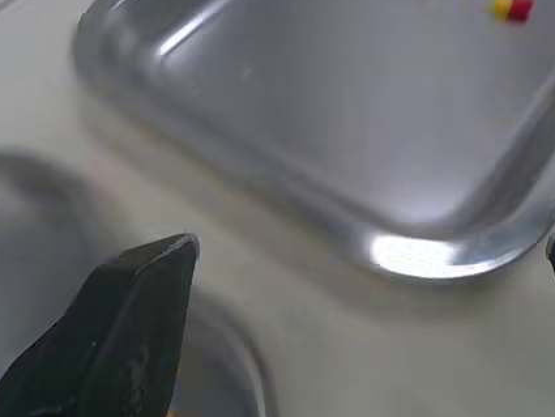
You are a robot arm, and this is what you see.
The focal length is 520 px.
Q: quick q: the spot at x=237, y=162 under 0.24 m from the cam?
A: yes
Q: Depth reading at the spot at x=519, y=4 (m)? No need to be exact. Leave out the unit.
A: 0.23
Q: How far off is the spot at x=205, y=160 from whoever took this picture (m)? No need to be exact. Leave out the unit.
A: 0.18
